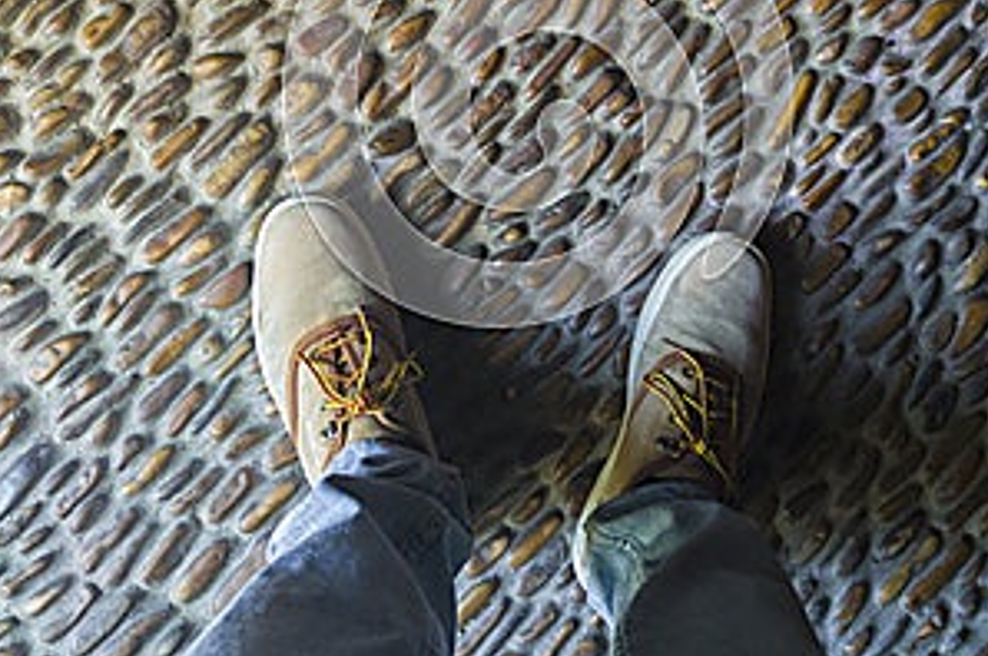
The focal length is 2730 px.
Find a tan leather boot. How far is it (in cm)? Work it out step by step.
Pixel: (691, 376)
Edge pixels: (581, 578), (741, 243)
Size in the image = √((741 - 581)² + (578 - 243)²) = 371 px
Real size ≈ 26.0 cm
Distance = focal length · real size / size in the image = 2730 · 26.0 / 371 = 191.3 cm
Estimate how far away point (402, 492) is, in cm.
178.1
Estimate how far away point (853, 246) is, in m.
1.934
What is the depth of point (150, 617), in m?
1.891
